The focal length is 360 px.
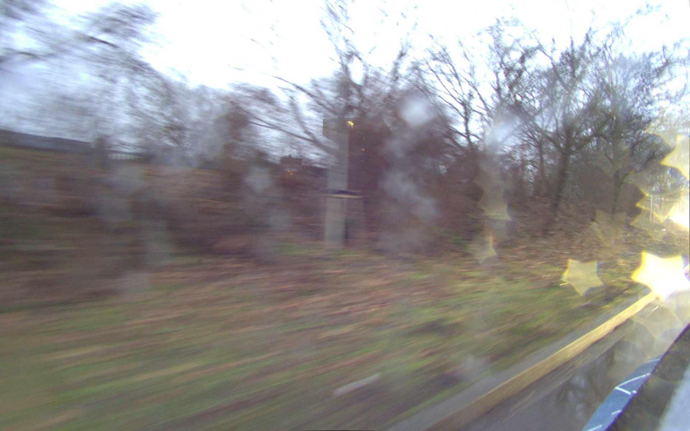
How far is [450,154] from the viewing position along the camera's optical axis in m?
10.6

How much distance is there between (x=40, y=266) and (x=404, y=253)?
18.4 ft

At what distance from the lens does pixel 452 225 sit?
9871 millimetres

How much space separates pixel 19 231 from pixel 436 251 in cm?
719

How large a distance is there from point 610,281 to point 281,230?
641cm

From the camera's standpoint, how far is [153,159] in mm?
8886

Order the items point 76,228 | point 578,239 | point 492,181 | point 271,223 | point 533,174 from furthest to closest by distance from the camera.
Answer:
point 533,174 → point 492,181 → point 578,239 → point 271,223 → point 76,228

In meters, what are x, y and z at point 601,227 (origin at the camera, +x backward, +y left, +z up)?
(-16.73, -12.24, -0.75)

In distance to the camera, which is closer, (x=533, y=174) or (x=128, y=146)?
(x=128, y=146)

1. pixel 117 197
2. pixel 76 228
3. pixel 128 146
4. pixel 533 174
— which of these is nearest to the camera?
pixel 76 228

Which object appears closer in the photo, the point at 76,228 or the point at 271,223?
the point at 76,228

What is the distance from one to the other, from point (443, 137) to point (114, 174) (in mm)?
7561

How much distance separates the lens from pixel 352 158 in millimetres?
8832

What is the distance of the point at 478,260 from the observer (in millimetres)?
8263

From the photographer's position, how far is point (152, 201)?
5363 millimetres

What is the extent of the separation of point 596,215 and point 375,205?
1706cm

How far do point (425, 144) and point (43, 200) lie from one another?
26.7ft

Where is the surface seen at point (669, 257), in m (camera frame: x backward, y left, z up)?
(-11.05, -10.21, -1.38)

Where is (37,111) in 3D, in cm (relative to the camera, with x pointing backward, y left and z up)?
(-774, 658, 209)

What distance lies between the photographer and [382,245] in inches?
291

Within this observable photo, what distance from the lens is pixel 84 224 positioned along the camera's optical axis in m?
5.12

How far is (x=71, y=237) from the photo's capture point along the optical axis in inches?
178

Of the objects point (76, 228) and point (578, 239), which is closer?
point (76, 228)
